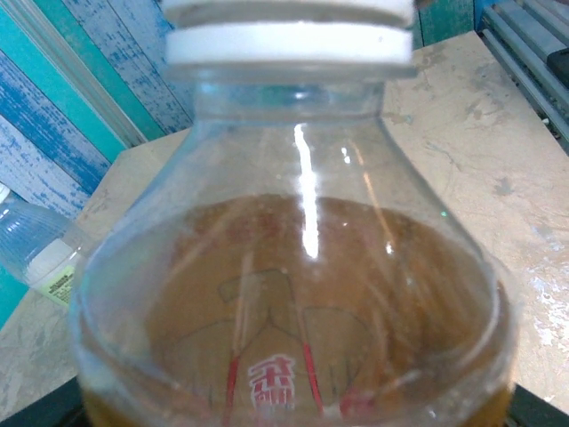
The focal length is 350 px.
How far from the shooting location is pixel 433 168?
0.363 metres

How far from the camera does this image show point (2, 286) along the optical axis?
51.0 cm

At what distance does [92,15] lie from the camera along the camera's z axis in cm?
62.2

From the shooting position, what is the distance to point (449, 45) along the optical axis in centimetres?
51.4

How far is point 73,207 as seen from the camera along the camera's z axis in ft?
2.118

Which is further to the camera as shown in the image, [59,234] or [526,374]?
[59,234]

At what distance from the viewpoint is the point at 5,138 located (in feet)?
1.842

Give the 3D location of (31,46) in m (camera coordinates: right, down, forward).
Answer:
(-0.468, -0.307, 0.631)

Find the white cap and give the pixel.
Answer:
(289, 40)

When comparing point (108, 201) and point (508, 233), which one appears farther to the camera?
point (108, 201)

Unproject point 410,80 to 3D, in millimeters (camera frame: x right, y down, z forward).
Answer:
(177, -190, 493)

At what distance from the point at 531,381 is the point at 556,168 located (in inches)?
7.57

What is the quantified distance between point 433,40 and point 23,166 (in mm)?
727

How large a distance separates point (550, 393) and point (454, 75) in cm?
39.3

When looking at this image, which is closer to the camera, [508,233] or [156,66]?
[508,233]

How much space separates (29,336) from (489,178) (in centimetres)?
57.1

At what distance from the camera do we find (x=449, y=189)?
1.104 ft

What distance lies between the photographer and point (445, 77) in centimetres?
46.3
